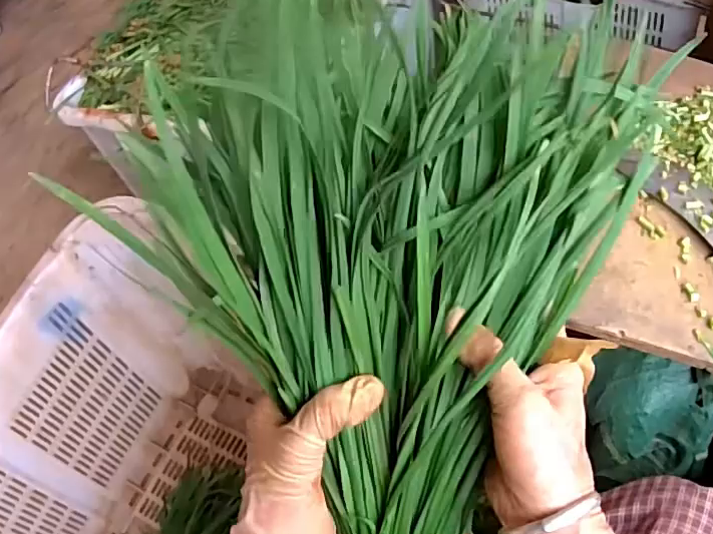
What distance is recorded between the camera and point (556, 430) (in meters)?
0.27

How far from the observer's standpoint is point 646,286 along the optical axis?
0.49 meters

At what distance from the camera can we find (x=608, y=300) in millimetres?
483

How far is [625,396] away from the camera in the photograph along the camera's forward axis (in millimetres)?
570

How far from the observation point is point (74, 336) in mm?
758
